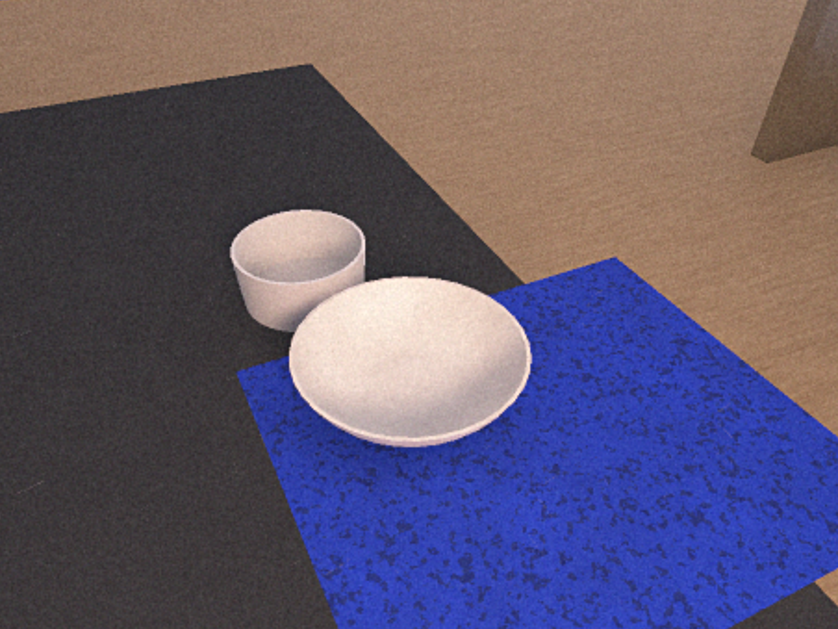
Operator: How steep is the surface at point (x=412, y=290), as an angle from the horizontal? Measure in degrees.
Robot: About 61 deg.
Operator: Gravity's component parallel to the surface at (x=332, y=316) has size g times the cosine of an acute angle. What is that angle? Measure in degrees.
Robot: About 31 deg.
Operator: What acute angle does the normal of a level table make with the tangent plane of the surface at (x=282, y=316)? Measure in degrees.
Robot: About 5 deg.
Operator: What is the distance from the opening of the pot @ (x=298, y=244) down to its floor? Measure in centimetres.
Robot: About 5 centimetres.
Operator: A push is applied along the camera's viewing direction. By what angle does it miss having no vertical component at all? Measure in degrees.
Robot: About 39 deg.
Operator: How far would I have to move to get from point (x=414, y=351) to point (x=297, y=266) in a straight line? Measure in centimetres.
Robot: About 17 centimetres.
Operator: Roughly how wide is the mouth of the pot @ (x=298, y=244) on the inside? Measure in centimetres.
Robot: About 11 centimetres.
